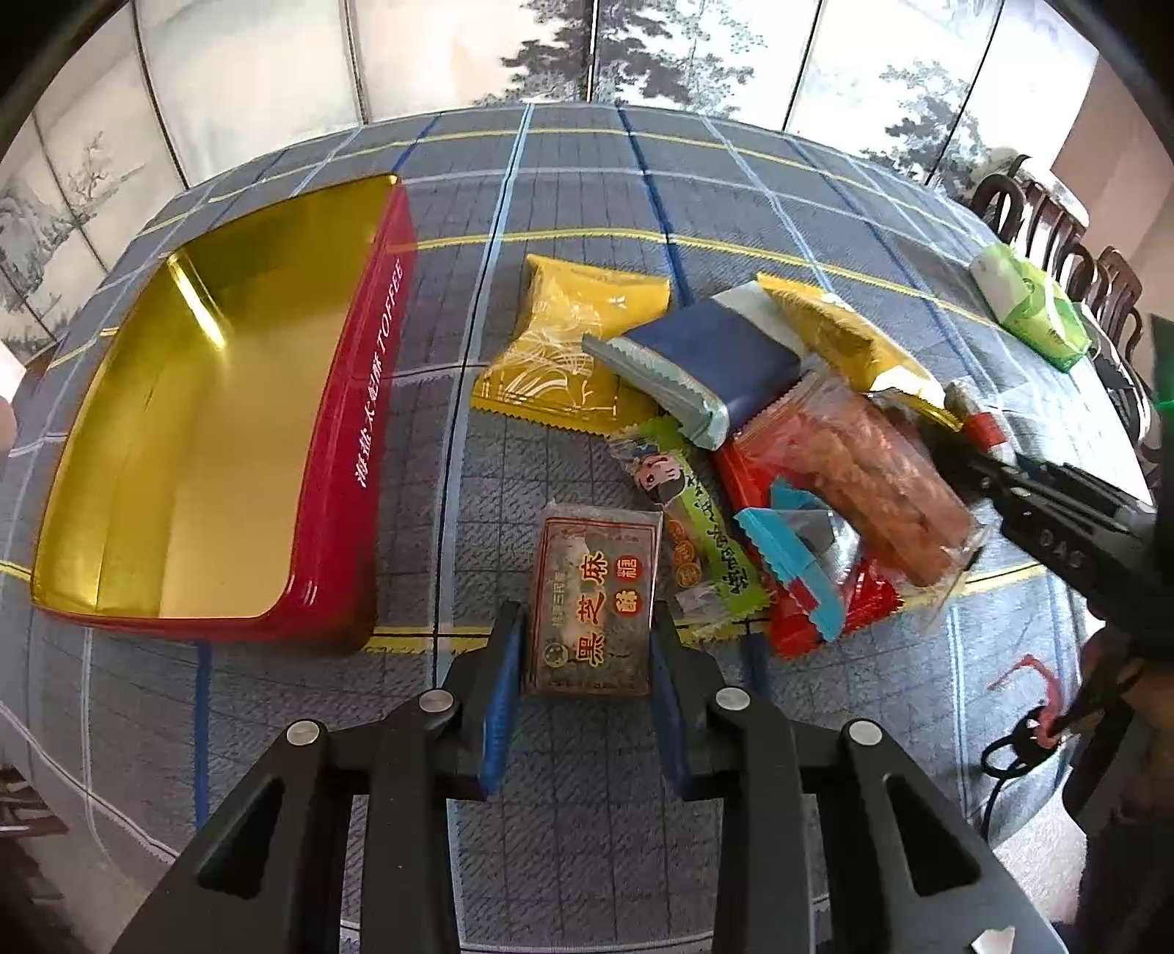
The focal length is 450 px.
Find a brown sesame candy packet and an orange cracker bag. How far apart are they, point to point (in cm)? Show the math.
Brown sesame candy packet: pixel (595, 588), depth ≈ 10.9 cm
Orange cracker bag: pixel (874, 478), depth ≈ 13.3 cm
Difference across the image ≈ 10.1 cm
Depth difference = 13.3 − 10.9 = 2.4 cm
Straight-line distance = √(difference across the image² + depth difference²) = √(10.1² + 2.4²) = 10.4 cm
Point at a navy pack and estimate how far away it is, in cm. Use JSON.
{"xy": [705, 360], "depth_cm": 15.4}
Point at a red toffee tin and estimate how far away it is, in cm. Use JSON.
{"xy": [221, 434], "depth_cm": 16.4}
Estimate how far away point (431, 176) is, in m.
0.272
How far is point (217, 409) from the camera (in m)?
0.170
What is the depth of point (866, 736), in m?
0.061
